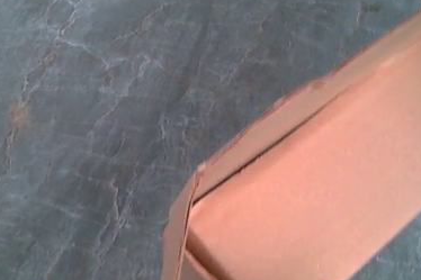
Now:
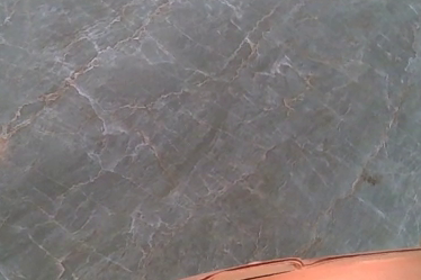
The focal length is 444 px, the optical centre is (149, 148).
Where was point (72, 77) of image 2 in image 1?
[60, 34]
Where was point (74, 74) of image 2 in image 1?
[61, 32]
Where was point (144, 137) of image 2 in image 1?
[144, 57]
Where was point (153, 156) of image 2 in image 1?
[158, 69]
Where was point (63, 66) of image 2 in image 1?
[49, 30]
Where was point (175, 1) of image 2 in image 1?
out of view
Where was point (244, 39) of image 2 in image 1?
out of view
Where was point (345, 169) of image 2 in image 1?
[343, 9]
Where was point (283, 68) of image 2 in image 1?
out of view
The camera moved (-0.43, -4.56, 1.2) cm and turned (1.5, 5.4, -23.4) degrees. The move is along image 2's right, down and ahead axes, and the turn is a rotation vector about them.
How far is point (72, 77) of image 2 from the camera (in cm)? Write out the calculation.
In image 1: (60, 34)
Lens distortion: small
With the camera's turn undone = (60, 34) rotated by (-1.5, -5.4, 23.4) degrees = (69, 9)
Parallax in y = 9 - 77 = -68 px
Pixels from centre = 9 - 148 = -139 px
Depth = (focal length * move down - pixels from centre * move ahead) / parallax = (444 * (-4.56) - (-139) * 1.2) / (-68) = (-2024.64 - (-166.8)) / (-68) = -1857.84 / (-68) = 27.3 cm
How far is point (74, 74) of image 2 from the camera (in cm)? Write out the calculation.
In image 1: (61, 32)
Lens distortion: small
With the camera's turn undone = (61, 32) rotated by (-1.5, -5.4, 23.4) degrees = (71, 8)
Parallax in y = 8 - 74 = -66 px
Pixels from centre = 8 - 148 = -140 px
Depth = (focal length * move down - pixels from centre * move ahead) / parallax = (444 * (-4.56) - (-140) * 1.2) / (-66) = (-2024.64 - (-168)) / (-66) = -1856.64 / (-66) = 28.1 cm
